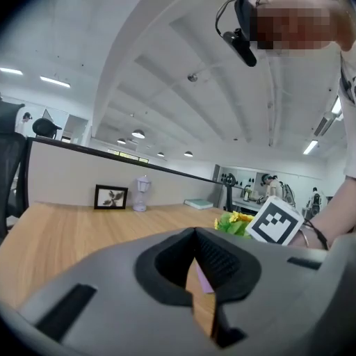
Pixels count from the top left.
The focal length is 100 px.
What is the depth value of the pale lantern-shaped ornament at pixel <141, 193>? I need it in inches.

22.2 inches

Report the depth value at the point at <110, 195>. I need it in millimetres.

465 millimetres

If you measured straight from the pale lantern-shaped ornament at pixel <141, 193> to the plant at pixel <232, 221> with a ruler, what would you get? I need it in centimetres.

46.6 centimetres

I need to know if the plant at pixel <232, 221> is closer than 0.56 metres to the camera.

Yes

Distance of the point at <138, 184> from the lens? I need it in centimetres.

54.6 centimetres

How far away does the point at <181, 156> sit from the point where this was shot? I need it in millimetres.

6622 millimetres

